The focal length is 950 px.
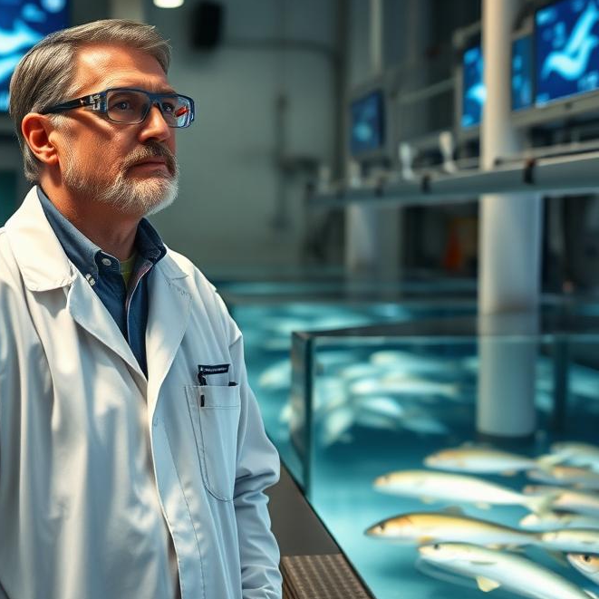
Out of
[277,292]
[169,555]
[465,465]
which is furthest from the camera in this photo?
[277,292]

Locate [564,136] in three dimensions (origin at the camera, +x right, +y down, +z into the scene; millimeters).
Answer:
(1428, -880, 5228)

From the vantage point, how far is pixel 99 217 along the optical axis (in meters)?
1.40

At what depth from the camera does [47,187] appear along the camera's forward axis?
142cm

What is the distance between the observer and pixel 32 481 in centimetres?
123

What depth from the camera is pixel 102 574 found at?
126cm

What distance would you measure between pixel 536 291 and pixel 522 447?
1.38m

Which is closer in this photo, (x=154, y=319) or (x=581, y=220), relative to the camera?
(x=154, y=319)

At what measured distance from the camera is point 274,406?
313 centimetres

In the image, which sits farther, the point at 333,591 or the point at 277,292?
the point at 277,292

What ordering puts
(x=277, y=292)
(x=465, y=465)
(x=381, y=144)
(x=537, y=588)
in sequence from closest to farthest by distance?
(x=537, y=588), (x=465, y=465), (x=277, y=292), (x=381, y=144)

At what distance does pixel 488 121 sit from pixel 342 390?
183cm

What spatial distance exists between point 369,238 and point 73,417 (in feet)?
22.7

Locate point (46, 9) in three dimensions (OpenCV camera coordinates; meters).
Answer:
(-1.95, -2.24, 7.29)

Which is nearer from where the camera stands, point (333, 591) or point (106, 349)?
point (106, 349)

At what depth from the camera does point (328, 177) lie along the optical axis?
8.01 metres

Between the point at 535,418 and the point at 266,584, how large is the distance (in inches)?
69.4

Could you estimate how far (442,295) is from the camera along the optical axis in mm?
5415

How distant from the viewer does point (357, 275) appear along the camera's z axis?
7504mm

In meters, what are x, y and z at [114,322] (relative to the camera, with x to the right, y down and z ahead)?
(-0.26, 0.03, 1.34)

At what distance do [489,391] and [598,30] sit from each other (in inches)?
55.2

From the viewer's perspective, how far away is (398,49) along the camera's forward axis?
9.84 metres

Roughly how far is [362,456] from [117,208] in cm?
163
